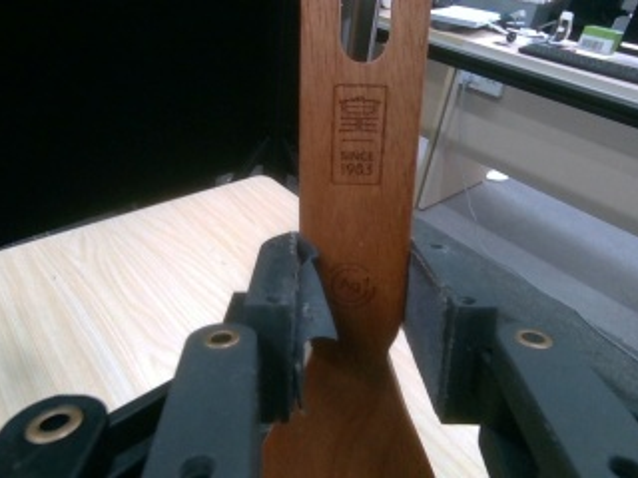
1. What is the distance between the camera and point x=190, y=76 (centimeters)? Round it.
92 cm
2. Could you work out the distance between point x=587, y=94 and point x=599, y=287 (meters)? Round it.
1.24 m
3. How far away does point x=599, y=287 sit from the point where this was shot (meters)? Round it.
1.99 m
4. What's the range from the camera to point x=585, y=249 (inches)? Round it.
87 in
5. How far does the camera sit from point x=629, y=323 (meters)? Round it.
1.82 m
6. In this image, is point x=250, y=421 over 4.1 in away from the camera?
no
